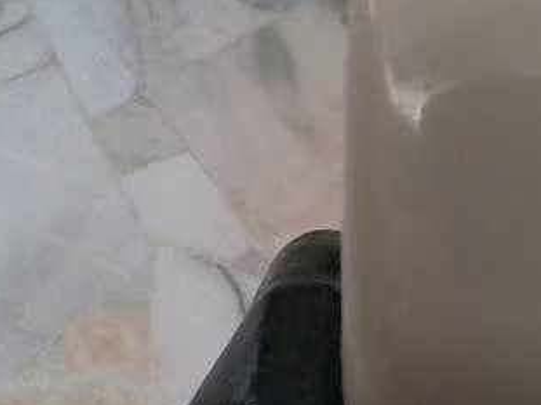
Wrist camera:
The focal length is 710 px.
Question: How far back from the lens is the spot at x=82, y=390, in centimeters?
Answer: 82.2 centimeters

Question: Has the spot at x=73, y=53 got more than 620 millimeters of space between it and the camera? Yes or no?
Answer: yes

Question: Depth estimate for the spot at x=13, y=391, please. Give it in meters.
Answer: 0.820 meters

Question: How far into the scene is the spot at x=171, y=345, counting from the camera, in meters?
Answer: 0.856 meters

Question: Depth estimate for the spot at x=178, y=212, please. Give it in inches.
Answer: 37.9 inches

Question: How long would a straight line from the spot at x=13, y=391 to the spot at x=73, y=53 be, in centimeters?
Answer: 54.8 centimeters

